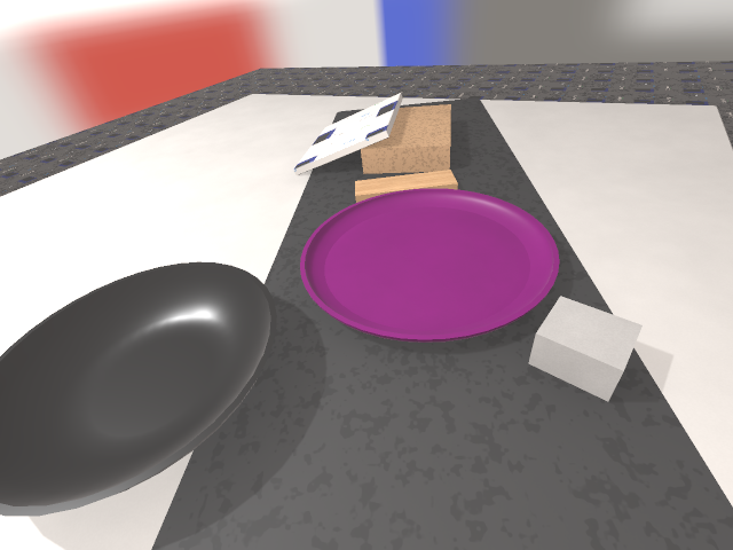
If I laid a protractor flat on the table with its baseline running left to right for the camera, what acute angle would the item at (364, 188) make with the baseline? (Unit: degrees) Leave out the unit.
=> 2
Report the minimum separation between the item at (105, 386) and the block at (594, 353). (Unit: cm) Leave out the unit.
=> 11.8
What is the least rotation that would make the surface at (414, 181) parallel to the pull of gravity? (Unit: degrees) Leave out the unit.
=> 90
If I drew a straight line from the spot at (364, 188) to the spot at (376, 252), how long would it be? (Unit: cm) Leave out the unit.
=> 9.4
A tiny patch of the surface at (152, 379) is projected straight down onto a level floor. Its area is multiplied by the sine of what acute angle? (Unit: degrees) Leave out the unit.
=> 90
